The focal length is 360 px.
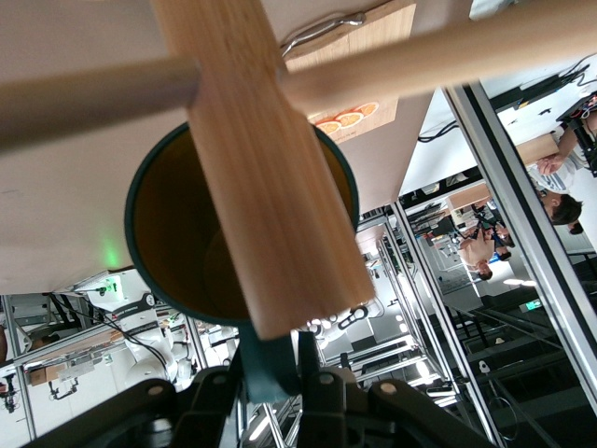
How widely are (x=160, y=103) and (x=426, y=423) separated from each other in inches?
3.92

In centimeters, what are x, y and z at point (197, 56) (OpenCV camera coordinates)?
(-2.1, -3.4, 7.2)

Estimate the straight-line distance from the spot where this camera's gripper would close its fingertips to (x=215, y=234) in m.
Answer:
0.067

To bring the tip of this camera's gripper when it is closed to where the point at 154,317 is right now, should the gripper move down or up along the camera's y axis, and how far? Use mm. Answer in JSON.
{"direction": "down", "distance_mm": 222}

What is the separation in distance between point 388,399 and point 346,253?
2.41 inches

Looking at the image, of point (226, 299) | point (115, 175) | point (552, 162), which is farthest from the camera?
point (552, 162)

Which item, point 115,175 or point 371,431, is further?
point 115,175

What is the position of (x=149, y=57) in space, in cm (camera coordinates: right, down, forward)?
(-16.2, -18.2, 38.4)

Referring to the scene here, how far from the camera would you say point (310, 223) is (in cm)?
6.7

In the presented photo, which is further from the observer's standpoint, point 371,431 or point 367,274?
point 371,431

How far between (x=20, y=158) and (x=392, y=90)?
1.770 feet

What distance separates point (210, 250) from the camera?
0.169m

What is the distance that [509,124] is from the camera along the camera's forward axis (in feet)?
3.802

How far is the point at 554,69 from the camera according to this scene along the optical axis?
85.1cm

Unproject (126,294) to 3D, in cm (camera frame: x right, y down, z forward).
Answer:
(-54.6, 20.7, 112.1)

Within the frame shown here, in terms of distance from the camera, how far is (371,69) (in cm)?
6.4

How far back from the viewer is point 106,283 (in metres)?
1.112

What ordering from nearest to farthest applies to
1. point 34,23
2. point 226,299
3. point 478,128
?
point 226,299 → point 34,23 → point 478,128

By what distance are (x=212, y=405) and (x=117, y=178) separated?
57.1cm

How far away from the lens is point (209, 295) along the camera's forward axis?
156mm

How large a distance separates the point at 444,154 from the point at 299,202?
51.24 inches

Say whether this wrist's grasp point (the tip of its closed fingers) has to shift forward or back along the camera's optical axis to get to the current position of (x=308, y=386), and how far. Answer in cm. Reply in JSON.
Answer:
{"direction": "back", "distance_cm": 5.0}

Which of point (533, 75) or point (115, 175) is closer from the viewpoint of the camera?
point (115, 175)

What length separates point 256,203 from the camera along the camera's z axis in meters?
0.067

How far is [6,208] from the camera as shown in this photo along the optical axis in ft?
1.800

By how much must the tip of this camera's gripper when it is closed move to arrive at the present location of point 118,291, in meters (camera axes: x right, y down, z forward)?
(-0.557, 0.135, 0.948)

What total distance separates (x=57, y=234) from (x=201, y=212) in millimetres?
702
